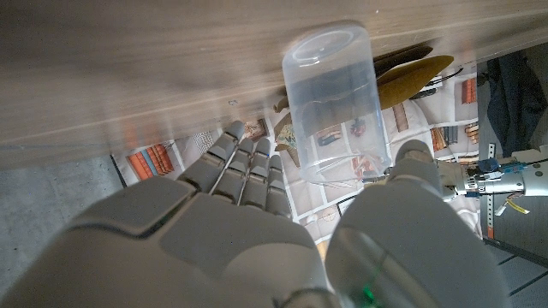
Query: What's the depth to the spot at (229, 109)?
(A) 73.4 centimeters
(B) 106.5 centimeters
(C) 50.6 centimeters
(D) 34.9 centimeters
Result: D
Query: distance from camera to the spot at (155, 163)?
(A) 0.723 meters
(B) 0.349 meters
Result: A
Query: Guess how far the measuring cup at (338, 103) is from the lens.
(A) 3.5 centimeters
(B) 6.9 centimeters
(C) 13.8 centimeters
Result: C
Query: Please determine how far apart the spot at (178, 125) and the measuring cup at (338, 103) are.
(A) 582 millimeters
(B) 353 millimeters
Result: B
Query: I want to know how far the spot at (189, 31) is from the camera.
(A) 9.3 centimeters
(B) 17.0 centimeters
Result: A
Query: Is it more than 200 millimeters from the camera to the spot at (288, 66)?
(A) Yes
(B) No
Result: B
